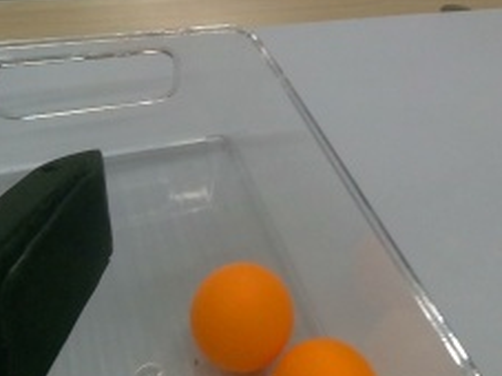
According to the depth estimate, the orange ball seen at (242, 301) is 17.7 centimetres from the camera.
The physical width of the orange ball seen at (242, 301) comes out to 3.9 centimetres.
